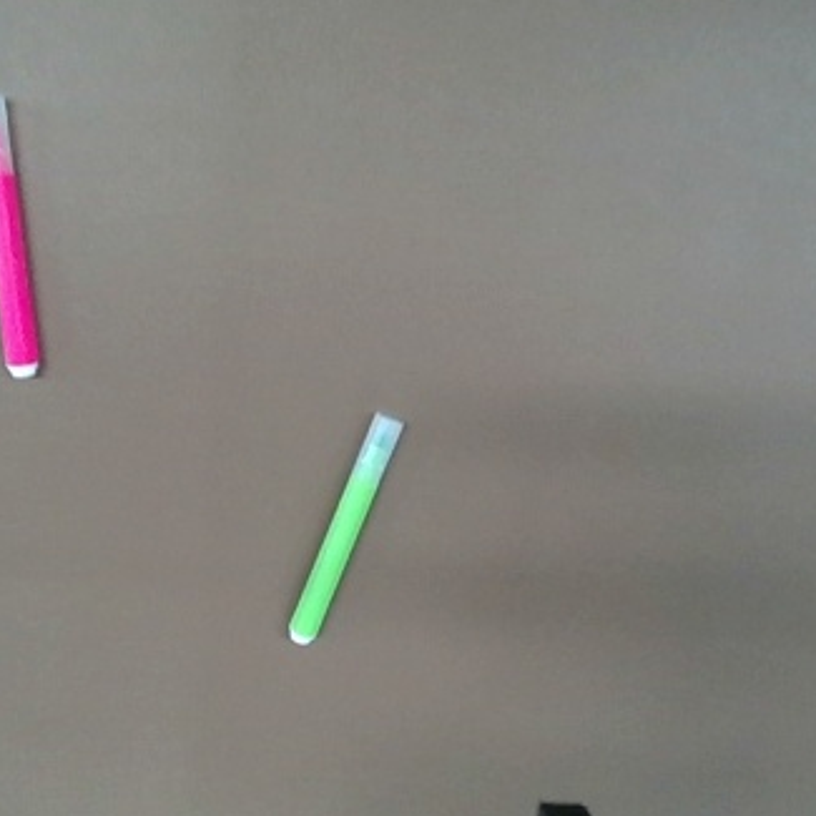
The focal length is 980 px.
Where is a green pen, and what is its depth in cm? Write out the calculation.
Location: (377, 450)
Edges: (298, 644), (389, 418)
Size in the image = sqrt((389 - 298)^2 + (644 - 418)^2) = 244 px
Physical size ≈ 13.4 cm
Distance from the camera = focal length * physical size / size in the image = 980 * 13.4 / 244 = 53.8 cm
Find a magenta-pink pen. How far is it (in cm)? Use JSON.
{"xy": [3, 207], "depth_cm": 46.5}
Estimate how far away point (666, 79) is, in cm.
46.3
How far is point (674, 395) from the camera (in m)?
0.506
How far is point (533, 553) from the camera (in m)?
0.527
